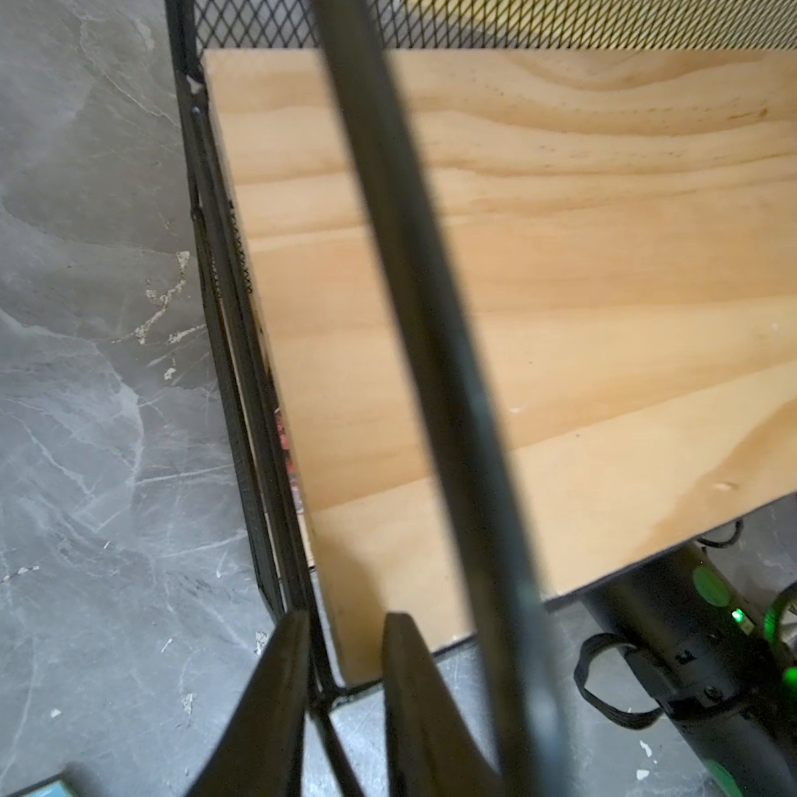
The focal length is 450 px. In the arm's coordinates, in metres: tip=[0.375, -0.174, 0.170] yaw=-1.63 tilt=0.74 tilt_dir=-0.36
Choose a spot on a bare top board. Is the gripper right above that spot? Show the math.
Bare top board: at (712, 286)
Going straight down, the gripper lands at: (334, 641)
Error right in the image ≈ 0.122 m
Error up in the image ≈ 0.088 m
Image right, in the arm's axes = (cos(yaw), sin(yaw)) = (cos(-1.63), sin(-1.63)) = (-0.059, -0.998)
Image up, in the arm's axes = (-sin(yaw), cos(yaw)) = (0.998, -0.059)
Move = error right × image right + error up × image up = 0.122 × (-0.059, -0.998) + 0.088 × (0.998, -0.059) = (0.081, -0.127) m
New position = tip + move = (0.375, -0.174) + (0.081, -0.127) = (0.456, -0.301) m
Length of the move = √(0.081² + (-0.127)²) = 0.151 m
Lined up (within 0.02 m)? 0.151 ≥ 0.02, so no
